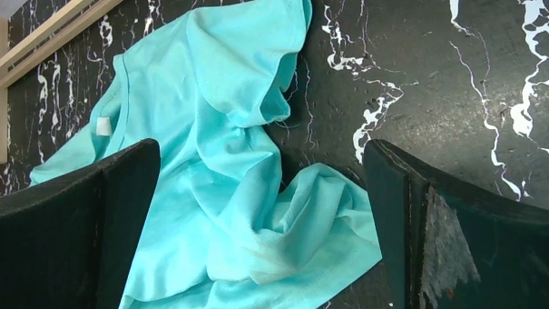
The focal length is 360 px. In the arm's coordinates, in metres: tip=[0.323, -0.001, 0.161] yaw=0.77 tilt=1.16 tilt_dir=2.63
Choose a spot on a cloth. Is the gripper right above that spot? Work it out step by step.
Cloth: at (206, 202)
Going straight down, the gripper lands at: (373, 158)
Error right in the image ≈ -0.134 m
Error up in the image ≈ -0.035 m
Image right, in the arm's axes = (cos(yaw), sin(yaw)) = (cos(0.77), sin(0.77)) = (0.718, 0.696)
Image up, in the arm's axes = (-sin(yaw), cos(yaw)) = (-0.696, 0.718)
Move = error right × image right + error up × image up = -0.134 × (0.718, 0.696) + (-0.035) × (-0.696, 0.718) = (-0.072, -0.118) m
New position = tip + move = (0.323, -0.001) + (-0.072, -0.118) = (0.251, -0.119) m
Length of the move = √((-0.072)² + (-0.118)²) = 0.138 m
Lined up (within 0.02 m)? 0.138 ≥ 0.02, so no
